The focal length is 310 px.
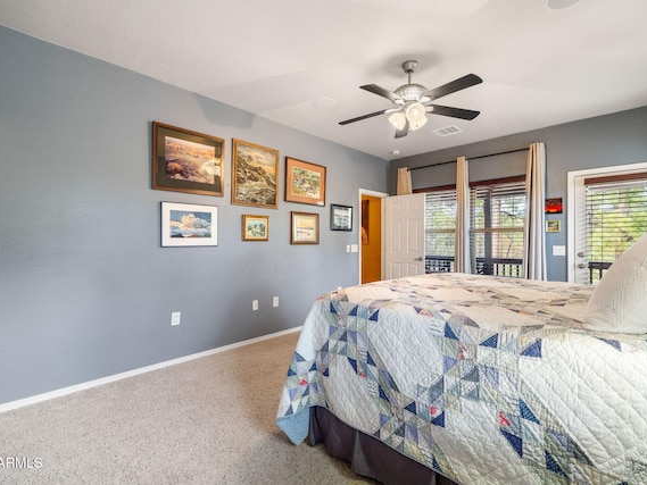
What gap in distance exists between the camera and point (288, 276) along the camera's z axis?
3.97 metres

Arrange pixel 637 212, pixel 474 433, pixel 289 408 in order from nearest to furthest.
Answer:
pixel 474 433 → pixel 289 408 → pixel 637 212

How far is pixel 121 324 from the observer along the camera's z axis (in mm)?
2636

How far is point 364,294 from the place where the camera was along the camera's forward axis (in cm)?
175

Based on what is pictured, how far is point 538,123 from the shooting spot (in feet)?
12.3

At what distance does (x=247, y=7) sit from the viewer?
196 centimetres

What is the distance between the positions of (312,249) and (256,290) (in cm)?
103

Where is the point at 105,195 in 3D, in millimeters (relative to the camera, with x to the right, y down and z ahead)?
(-1815, -387, 2552)

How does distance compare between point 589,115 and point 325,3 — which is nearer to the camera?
point 325,3

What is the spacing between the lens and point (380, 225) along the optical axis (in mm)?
5783

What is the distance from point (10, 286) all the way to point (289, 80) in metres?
2.69

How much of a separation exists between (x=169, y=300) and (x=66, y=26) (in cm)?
223

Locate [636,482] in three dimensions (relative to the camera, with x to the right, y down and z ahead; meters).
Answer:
(0.92, 0.71, 0.90)

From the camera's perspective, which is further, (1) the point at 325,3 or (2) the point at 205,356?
(2) the point at 205,356

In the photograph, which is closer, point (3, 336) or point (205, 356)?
point (3, 336)

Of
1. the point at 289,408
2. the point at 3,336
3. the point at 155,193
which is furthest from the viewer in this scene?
the point at 155,193

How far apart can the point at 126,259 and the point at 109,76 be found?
1.55 metres

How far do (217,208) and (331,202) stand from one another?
179 cm

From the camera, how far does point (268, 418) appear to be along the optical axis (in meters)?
2.03

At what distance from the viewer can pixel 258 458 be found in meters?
1.66

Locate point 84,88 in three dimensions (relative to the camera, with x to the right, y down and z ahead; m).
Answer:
(-1.91, -1.24, 2.46)

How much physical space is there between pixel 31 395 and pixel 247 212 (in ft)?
7.59

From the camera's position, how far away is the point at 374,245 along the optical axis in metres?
6.37
